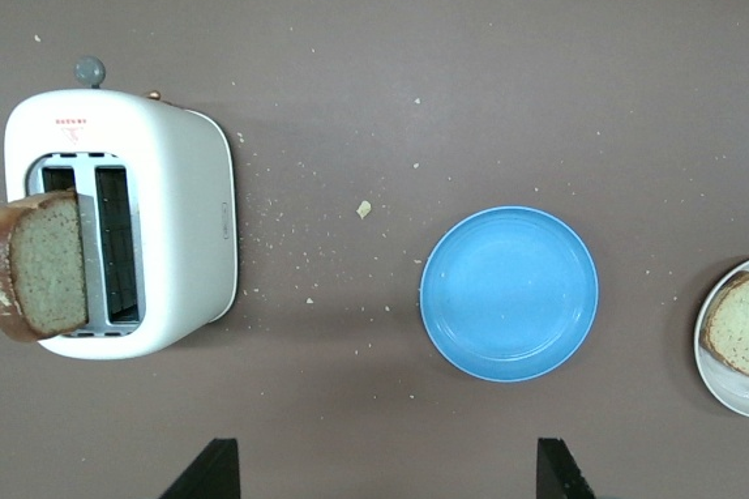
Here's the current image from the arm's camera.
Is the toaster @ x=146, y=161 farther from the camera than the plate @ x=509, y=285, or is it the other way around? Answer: the plate
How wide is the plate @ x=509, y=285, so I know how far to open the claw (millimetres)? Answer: 198 mm
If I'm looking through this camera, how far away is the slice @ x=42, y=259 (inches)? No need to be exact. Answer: 14 in
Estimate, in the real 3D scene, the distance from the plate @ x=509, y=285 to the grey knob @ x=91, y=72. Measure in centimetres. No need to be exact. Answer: 44 cm
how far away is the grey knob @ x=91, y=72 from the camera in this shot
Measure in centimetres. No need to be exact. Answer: 41 cm
